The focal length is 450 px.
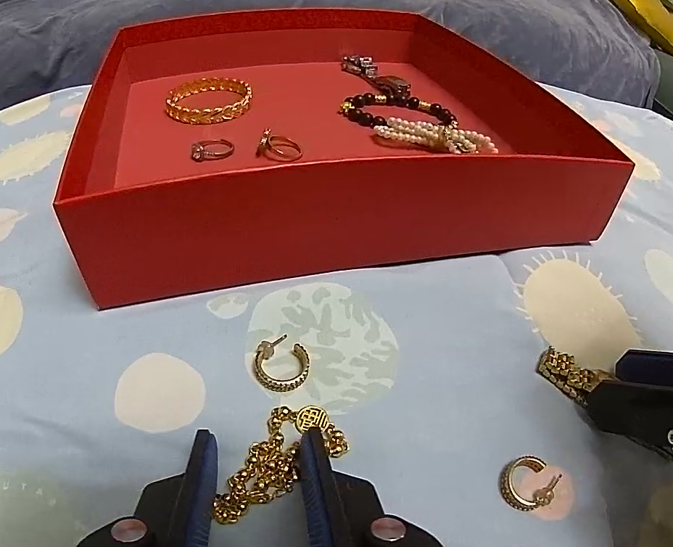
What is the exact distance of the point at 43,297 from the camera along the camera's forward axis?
0.150 m

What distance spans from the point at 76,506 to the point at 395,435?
9.7cm

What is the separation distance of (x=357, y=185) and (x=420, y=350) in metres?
0.060

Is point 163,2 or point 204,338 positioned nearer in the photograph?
point 204,338

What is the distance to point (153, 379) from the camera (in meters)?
0.132

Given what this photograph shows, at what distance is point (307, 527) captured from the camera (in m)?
0.106

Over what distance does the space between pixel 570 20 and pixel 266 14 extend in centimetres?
93.0

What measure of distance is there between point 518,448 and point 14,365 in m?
0.176

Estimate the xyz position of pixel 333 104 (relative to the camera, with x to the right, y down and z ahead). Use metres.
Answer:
(0.001, -0.112, 0.286)

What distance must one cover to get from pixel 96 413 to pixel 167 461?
0.029 meters

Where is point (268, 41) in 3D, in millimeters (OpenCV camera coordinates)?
(-46, -184, 319)

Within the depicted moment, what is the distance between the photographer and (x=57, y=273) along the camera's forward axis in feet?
0.521

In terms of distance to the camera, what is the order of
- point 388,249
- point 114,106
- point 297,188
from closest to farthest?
1. point 297,188
2. point 388,249
3. point 114,106

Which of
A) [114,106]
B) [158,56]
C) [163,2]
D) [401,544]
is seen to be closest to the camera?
[401,544]

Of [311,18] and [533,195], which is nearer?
[533,195]

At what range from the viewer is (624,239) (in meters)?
0.226

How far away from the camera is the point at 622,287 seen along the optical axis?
0.196 m

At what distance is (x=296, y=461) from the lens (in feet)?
0.390

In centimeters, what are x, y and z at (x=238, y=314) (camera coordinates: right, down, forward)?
(-3.4, 1.4, 15.3)

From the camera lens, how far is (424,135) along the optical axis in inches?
9.59

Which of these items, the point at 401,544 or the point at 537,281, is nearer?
the point at 401,544

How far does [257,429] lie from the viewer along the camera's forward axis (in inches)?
4.92

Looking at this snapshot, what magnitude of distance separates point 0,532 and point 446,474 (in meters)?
0.135
